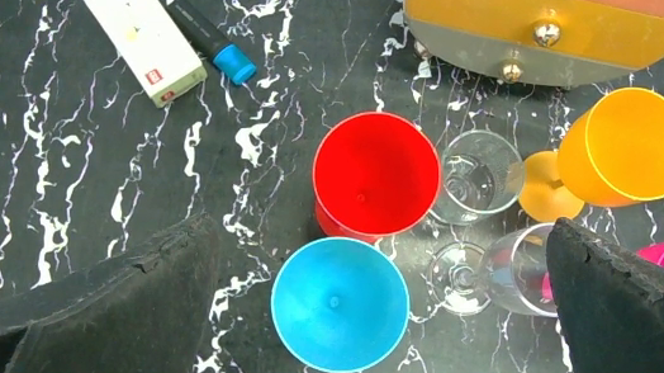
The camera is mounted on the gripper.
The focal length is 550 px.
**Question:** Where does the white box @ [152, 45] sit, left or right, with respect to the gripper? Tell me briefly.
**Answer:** Looks like left.

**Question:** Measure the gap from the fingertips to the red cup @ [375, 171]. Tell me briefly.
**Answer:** The fingertips are 28.4 centimeters from the red cup @ [375, 171].

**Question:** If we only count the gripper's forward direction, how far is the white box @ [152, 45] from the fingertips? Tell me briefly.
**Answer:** 31.5 centimeters along the approach axis.

